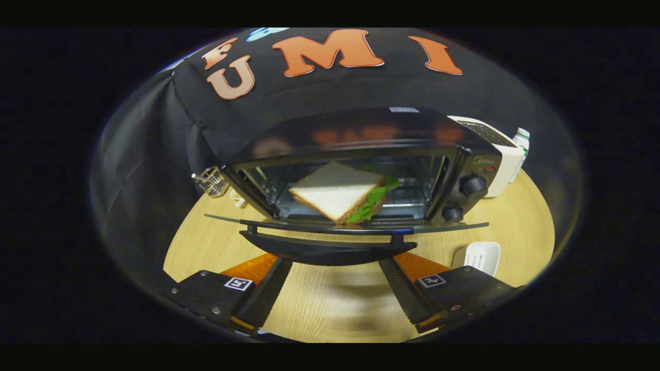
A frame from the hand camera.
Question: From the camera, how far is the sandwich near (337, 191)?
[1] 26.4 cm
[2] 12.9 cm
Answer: 1

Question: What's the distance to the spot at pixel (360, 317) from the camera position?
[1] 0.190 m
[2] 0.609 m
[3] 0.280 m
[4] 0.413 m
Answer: 1

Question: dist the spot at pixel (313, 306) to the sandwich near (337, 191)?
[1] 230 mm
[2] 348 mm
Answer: 1

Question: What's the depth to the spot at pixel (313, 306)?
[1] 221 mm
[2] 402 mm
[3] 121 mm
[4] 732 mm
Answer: 1

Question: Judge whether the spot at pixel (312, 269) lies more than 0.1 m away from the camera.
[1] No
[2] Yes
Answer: 2

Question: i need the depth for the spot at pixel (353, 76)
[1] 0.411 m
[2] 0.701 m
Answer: 1

